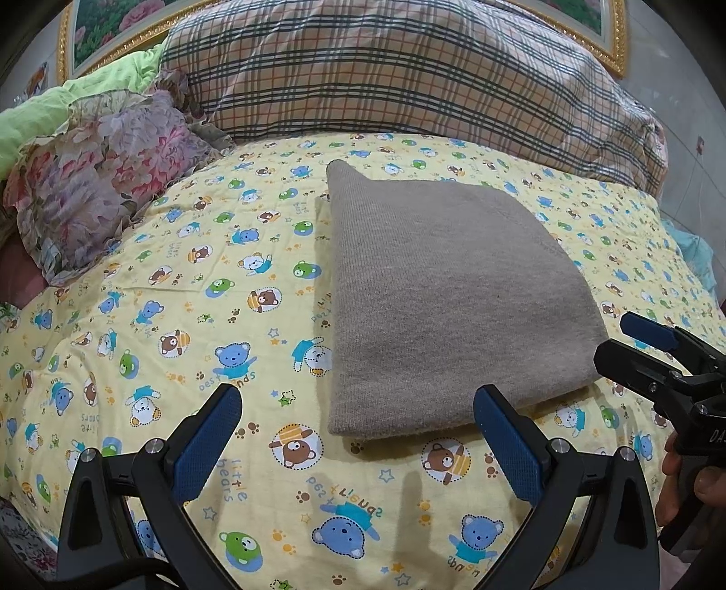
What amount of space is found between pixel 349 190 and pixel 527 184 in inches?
15.00

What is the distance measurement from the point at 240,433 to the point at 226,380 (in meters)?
0.045

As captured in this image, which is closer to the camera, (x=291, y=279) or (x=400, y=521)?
(x=400, y=521)

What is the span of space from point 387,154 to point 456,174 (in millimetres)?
127

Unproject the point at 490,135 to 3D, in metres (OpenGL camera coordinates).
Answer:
(0.283, 0.356, -0.468)

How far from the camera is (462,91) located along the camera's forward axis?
0.409 meters

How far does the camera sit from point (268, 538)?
0.380ft

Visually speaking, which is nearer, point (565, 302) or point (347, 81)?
point (565, 302)

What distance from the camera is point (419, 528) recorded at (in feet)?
0.405

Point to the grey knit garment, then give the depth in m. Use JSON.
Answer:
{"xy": [445, 295], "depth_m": 0.173}

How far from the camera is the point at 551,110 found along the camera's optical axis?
0.381 meters

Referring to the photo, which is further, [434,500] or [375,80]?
[375,80]

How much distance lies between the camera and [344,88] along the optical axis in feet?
1.421

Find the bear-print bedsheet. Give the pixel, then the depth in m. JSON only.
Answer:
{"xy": [191, 318], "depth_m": 0.230}

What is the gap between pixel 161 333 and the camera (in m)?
0.214

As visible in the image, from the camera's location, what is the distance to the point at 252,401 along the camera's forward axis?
0.600 feet

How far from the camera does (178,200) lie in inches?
14.51

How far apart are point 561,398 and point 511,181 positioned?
39.5 cm

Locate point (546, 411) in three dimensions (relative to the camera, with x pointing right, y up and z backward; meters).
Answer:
(0.150, -0.085, -0.173)
